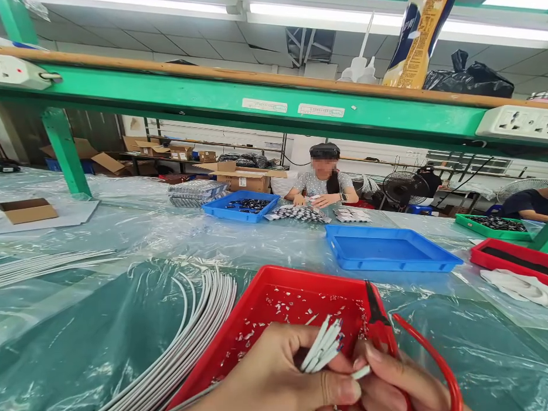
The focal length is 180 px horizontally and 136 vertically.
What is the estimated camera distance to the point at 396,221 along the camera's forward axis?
0.88m

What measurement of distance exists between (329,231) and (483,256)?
534 millimetres

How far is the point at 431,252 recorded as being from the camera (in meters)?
0.56

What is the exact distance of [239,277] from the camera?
0.46 m

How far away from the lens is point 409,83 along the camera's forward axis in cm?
25.0

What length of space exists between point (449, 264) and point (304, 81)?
690mm

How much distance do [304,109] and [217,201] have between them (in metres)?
0.75

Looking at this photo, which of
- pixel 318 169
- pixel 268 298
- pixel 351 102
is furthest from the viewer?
pixel 318 169

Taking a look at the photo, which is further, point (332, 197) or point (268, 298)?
point (332, 197)

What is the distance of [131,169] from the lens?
11.593 feet

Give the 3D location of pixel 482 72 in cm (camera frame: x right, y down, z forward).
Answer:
(36.7, -31.1, 26.0)

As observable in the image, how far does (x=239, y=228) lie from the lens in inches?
28.75

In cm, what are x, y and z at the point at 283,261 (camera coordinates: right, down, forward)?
(3.0, 20.6, 51.1)

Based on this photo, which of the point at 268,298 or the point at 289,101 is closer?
the point at 289,101

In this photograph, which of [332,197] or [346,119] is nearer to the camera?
[346,119]

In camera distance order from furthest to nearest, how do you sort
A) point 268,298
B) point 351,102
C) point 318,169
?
point 318,169, point 268,298, point 351,102

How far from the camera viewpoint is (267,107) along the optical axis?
0.30 metres

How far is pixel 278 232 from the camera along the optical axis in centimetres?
69.4

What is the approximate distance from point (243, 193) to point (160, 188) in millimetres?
478

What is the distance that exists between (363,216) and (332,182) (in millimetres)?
407

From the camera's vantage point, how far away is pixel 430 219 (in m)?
0.98

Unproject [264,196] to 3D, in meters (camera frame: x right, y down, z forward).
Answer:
(-0.045, -0.068, 1.077)

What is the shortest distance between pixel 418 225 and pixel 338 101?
3.075 feet
